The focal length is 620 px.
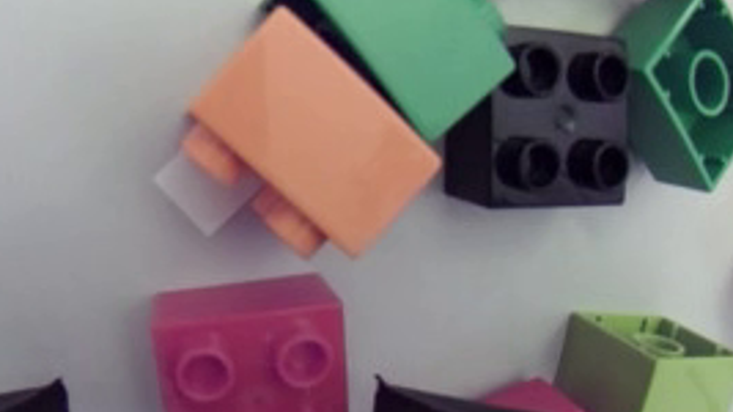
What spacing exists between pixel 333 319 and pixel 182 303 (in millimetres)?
27

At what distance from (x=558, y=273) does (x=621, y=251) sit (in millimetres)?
19

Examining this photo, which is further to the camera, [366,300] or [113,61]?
[366,300]

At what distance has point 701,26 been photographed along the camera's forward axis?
0.397 ft

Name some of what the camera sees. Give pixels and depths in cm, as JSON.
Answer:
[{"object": "black brick", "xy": [547, 119], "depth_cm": 10.9}, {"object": "pink-red brick", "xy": [251, 372], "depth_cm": 9.7}]

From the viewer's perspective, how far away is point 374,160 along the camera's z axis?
8.6 centimetres

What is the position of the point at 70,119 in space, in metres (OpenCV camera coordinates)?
(-0.052, -0.016, 0.101)

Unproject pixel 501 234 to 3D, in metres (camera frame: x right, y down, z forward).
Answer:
(0.028, 0.006, 0.129)

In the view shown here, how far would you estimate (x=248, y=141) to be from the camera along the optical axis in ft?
0.26

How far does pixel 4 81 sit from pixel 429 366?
0.10 meters

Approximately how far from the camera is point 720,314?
6.09 inches

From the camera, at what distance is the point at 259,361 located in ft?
0.32

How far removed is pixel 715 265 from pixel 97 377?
155mm

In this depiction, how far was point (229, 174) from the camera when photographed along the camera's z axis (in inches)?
3.31

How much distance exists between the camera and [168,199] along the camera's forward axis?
108mm

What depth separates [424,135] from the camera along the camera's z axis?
8.8 centimetres

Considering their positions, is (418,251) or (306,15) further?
(418,251)

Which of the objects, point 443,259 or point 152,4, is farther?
point 443,259
